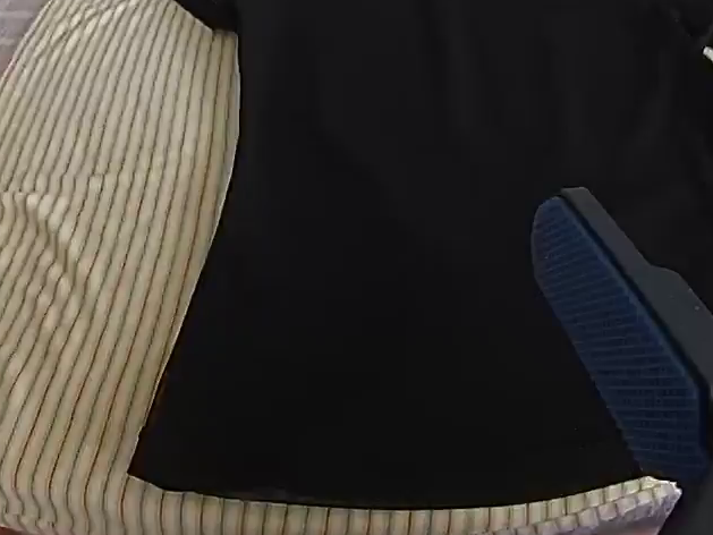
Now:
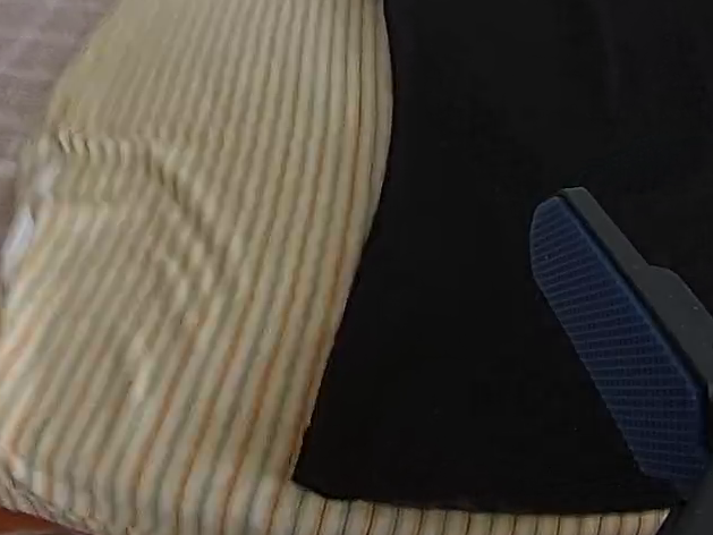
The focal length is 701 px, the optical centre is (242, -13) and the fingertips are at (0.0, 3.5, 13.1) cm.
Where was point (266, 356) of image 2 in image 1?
[117, 371]
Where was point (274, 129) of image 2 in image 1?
[134, 175]
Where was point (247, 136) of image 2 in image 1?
[110, 182]
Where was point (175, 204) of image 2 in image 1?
[47, 246]
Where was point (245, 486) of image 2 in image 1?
[99, 479]
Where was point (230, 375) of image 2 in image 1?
[88, 388]
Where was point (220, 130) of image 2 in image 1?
[87, 179]
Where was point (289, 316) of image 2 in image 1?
[137, 337]
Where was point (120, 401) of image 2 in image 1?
[3, 412]
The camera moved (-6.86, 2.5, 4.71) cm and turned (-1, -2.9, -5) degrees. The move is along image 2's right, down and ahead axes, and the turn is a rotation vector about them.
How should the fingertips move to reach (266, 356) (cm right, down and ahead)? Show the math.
Match in image 1: (117, 371)
Lens distortion: too large to triangulate
Depth by eye ≈ 25.1 cm
Right of the camera ≈ 1.0 cm
Down from the camera ≈ 14.7 cm
From the fingertips = (right, down, depth) - fingertips = (1.0, 14.7, 25.1) - (0.0, 3.5, 13.1) = (1.0, 11.2, 12.0) cm
Between the fingers? no
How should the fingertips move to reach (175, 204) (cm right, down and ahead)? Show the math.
Match in image 1: (47, 246)
Lens distortion: too large to triangulate
Depth by eye ≈ 31.6 cm
Right of the camera ≈ -3.1 cm
Down from the camera ≈ 10.2 cm
From the fingertips = (right, down, depth) - fingertips = (-3.1, 10.2, 31.6) - (0.0, 3.5, 13.1) = (-3.1, 6.7, 18.5) cm
Between the fingers? no
